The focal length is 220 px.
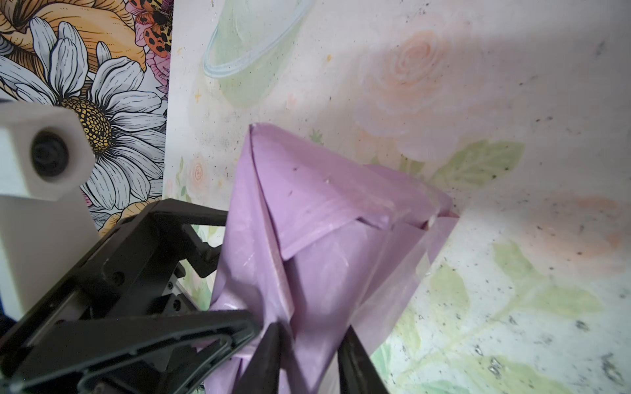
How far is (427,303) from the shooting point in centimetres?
17.5

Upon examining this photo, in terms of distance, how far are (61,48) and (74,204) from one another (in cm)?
53.1

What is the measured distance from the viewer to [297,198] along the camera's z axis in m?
0.081

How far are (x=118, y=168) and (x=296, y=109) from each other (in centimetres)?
50.3

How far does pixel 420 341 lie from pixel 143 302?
205 mm

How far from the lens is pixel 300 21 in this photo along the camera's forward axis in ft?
0.823

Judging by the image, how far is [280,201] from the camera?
0.086 m

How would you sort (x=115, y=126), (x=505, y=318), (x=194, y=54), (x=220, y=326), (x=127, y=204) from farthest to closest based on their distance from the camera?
(x=127, y=204)
(x=115, y=126)
(x=194, y=54)
(x=505, y=318)
(x=220, y=326)

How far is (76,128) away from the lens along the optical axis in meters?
0.104

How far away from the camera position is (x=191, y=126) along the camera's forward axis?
1.424 ft

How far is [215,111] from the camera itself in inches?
14.66

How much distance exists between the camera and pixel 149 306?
145 millimetres

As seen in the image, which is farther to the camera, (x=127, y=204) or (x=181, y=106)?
(x=127, y=204)

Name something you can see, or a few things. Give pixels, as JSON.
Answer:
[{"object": "clear round dish", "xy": [252, 44]}]

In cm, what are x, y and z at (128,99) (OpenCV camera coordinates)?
(-41.0, -23.4, 50.2)

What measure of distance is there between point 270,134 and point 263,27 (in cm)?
27.8

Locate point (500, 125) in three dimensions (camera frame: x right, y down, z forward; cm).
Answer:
(12.6, -5.1, 14.5)

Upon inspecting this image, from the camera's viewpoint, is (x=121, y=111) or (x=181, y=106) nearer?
(x=181, y=106)
